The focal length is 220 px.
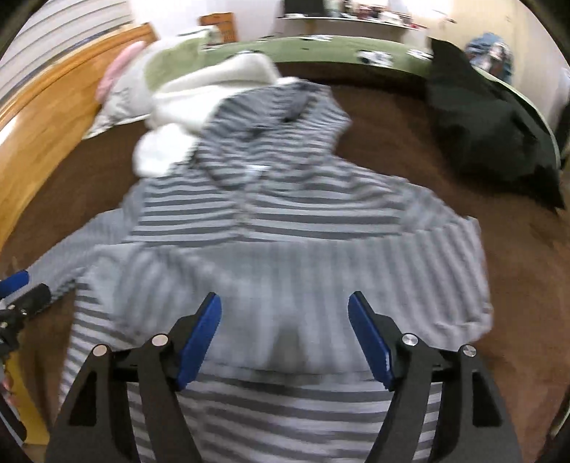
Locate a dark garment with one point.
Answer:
(484, 132)

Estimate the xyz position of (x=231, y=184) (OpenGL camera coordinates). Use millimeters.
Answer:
(-72, 64, -292)

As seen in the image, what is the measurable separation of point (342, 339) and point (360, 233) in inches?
4.36

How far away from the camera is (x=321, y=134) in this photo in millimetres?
306

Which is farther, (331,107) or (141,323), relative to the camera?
(331,107)

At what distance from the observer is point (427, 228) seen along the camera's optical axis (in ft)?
0.696

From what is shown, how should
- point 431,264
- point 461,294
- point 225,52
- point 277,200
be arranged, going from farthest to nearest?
point 225,52 → point 277,200 → point 431,264 → point 461,294

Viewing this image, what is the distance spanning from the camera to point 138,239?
0.256m

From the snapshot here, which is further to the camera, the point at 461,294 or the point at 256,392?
the point at 461,294

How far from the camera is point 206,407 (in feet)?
0.437

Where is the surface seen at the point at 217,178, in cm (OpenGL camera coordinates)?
(-9.6, 7.6, -30.2)

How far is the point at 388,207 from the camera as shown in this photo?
23.0 centimetres

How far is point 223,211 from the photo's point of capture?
0.876 ft

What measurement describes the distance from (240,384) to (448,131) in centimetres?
44.7

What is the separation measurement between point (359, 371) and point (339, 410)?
1.39 inches

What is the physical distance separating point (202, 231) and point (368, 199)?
0.646 feet

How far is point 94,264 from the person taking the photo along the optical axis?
20.4 centimetres

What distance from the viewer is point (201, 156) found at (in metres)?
0.323
